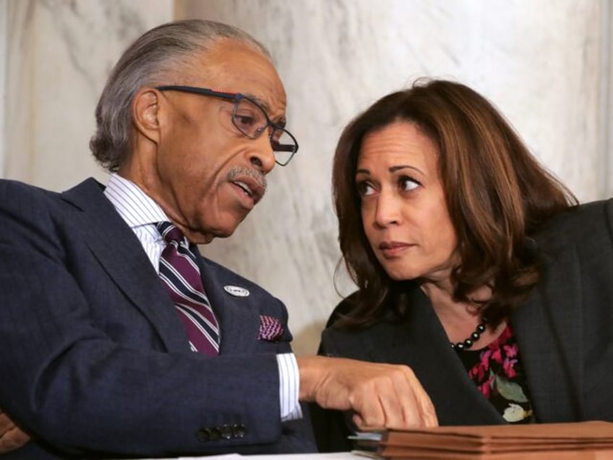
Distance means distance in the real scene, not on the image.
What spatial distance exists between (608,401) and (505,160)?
3.29 feet

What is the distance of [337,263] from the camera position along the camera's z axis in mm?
6016

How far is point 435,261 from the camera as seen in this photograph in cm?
519

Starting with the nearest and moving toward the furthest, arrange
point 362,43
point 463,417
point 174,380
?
point 174,380
point 463,417
point 362,43

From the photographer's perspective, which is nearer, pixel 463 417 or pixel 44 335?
pixel 44 335

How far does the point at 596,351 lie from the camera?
15.9 feet

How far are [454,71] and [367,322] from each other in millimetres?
964

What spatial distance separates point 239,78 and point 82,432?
5.01 ft

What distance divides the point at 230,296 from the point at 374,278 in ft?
4.03

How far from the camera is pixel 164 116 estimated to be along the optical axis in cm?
449

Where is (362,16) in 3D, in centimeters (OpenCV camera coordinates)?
(19, -71, 583)

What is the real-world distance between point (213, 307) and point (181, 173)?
38 cm

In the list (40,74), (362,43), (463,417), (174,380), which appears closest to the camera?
(174,380)

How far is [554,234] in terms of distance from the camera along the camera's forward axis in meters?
5.33

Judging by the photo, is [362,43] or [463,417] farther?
[362,43]

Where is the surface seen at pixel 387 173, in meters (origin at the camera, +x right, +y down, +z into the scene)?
(0.24, -0.17, 5.26)

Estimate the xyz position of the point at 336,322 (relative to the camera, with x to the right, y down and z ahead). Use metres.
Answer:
(0.09, 0.29, 5.49)

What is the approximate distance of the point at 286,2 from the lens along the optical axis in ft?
19.6

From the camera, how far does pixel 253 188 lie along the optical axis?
176 inches

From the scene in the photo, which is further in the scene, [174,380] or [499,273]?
[499,273]

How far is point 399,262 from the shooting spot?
5139mm

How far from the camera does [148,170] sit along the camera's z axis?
4536mm

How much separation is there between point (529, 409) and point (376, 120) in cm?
111
